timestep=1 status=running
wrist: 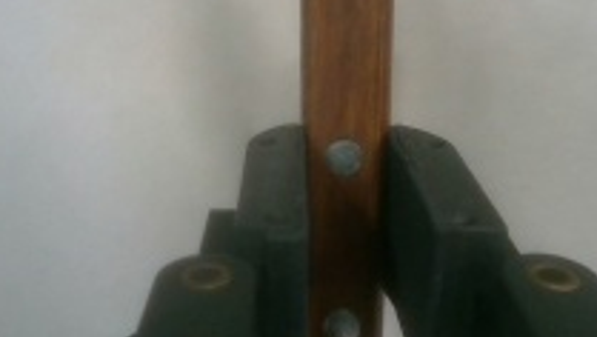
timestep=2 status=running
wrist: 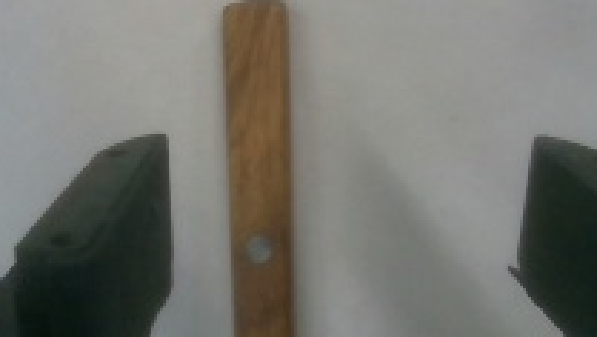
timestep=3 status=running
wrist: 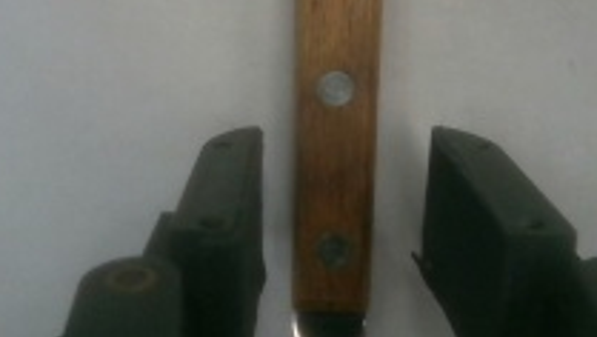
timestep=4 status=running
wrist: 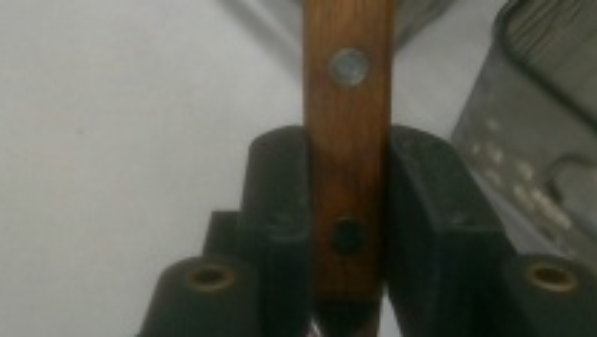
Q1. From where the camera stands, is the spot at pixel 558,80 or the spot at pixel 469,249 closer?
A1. The spot at pixel 469,249.

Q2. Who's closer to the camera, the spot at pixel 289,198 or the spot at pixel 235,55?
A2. The spot at pixel 289,198.

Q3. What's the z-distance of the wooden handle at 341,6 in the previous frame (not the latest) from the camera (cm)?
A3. 10cm.

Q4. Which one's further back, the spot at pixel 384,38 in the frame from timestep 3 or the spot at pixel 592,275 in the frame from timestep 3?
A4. The spot at pixel 384,38 in the frame from timestep 3.

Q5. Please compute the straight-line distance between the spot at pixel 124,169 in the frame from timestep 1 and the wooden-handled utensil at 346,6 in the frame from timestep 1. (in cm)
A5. 9cm.

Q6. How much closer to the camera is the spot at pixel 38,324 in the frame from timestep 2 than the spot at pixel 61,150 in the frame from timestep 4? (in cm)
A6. 17cm.

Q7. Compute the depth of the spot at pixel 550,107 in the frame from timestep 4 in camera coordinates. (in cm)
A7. 15cm.

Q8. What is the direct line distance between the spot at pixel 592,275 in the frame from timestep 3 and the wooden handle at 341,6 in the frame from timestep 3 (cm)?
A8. 6cm.

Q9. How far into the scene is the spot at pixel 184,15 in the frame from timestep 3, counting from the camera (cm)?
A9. 12cm.

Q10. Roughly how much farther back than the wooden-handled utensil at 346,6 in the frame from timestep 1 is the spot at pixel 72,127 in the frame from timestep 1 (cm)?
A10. 7cm.

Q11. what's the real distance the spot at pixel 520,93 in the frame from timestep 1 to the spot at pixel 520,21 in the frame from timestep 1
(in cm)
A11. 2cm.

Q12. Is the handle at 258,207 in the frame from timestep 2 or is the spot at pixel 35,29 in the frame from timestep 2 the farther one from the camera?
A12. The spot at pixel 35,29 in the frame from timestep 2.

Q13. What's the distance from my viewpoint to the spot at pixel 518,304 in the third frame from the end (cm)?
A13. 15cm.

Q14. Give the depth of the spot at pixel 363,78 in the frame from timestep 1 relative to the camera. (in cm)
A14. 9cm.

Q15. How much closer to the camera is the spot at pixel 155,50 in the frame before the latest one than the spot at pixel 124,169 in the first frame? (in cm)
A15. 4cm.

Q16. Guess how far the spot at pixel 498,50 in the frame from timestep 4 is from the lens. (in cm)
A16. 15cm.

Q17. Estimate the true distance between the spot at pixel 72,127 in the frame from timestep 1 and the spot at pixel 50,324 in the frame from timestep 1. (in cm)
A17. 5cm.

